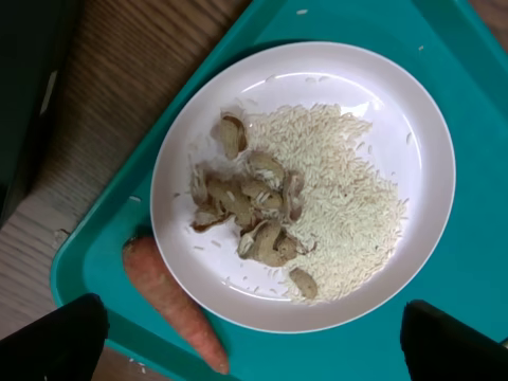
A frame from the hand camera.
<question>Suppose someone pokes the orange carrot so it slides left in the picture; does it go toward the centre or away from the centre of the frame?</question>
<answer>away from the centre</answer>
<question>Nudging the orange carrot so it sits further from the image's vertical centre line means moving it which way, right or left?</question>
<answer>left</answer>
